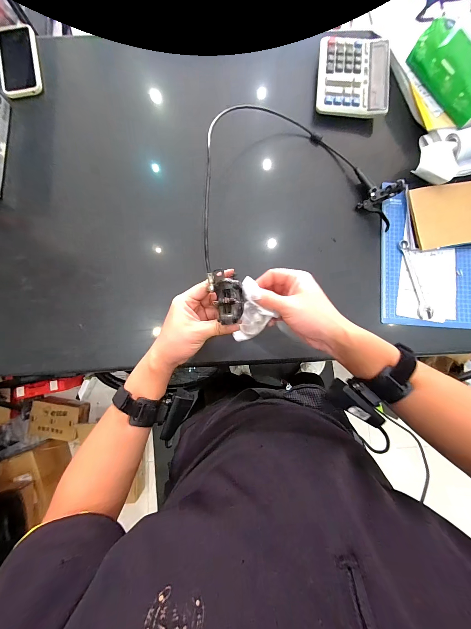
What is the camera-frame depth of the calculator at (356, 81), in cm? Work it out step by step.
Edge pixels: (352, 36), (352, 117)
Real size parallel to the image plane ≈ 18.2 cm
Size in pixels = 117 - 36 = 81 px
Focal length ≈ 250 px
Depth = focal length * real size / size in pixels = 250 * 18.2 / 81 = 56.2 cm
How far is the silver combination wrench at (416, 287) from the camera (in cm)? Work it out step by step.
Edge pixels: (404, 240), (427, 320)
Real size parallel to the image plane ≈ 17.8 cm
Size in pixels = sqrt((427 - 404)^2 + (320 - 240)^2) = 83 px
Depth = focal length * real size / size in pixels = 250 * 17.8 / 83 = 53.6 cm
